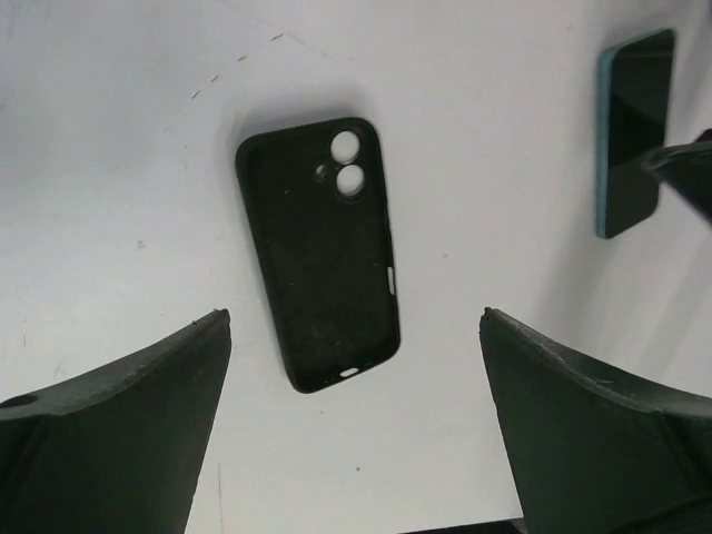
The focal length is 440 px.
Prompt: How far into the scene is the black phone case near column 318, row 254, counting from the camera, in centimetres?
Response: 24 cm

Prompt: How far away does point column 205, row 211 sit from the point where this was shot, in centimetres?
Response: 21 cm

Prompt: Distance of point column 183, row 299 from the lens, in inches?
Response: 9 in

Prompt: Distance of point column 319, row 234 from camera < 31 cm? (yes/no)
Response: yes

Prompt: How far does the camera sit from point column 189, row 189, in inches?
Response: 8 in

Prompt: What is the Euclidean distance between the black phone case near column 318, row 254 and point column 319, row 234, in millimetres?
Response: 11 mm

